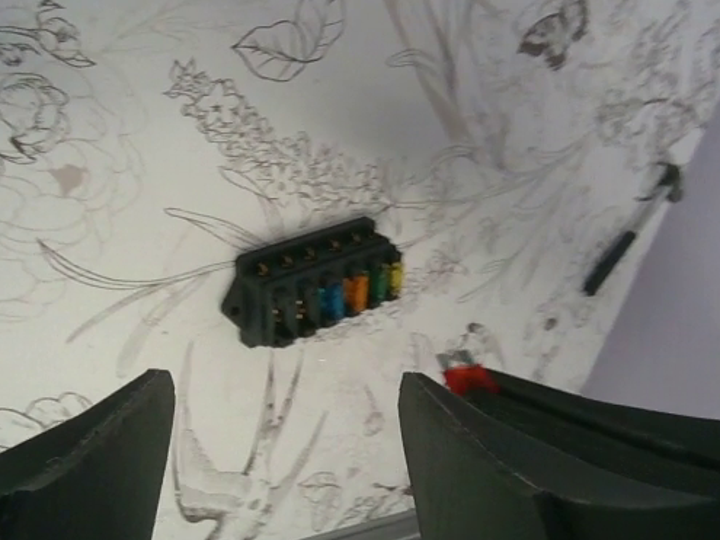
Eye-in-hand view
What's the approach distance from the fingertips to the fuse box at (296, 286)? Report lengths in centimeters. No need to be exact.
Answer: 11 cm
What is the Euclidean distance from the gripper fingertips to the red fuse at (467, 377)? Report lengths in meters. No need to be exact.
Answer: 0.09 m
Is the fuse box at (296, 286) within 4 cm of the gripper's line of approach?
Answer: no
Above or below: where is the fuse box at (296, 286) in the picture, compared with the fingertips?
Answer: above
